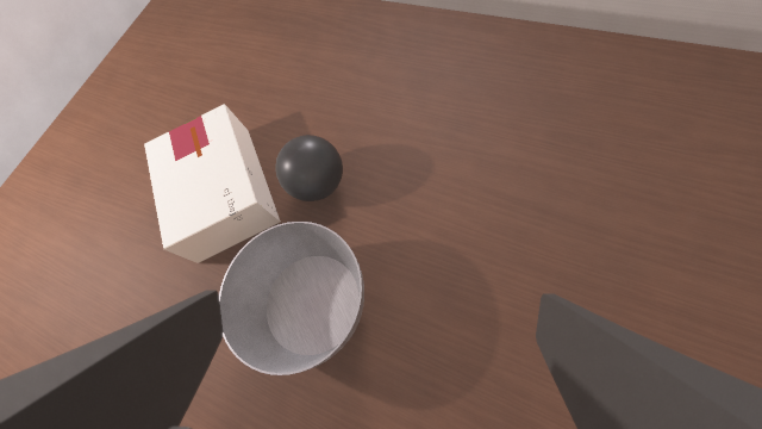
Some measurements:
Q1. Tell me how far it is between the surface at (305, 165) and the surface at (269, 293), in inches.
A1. 5in.

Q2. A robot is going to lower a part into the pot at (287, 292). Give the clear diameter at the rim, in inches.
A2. 5in.

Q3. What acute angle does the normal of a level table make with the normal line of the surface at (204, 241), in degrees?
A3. 90°.

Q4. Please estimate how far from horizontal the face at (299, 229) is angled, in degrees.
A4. 81°.

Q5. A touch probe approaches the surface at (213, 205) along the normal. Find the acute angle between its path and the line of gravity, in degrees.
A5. 0°.

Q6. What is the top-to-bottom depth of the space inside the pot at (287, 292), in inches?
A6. 2in.

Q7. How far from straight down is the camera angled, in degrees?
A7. 25°.

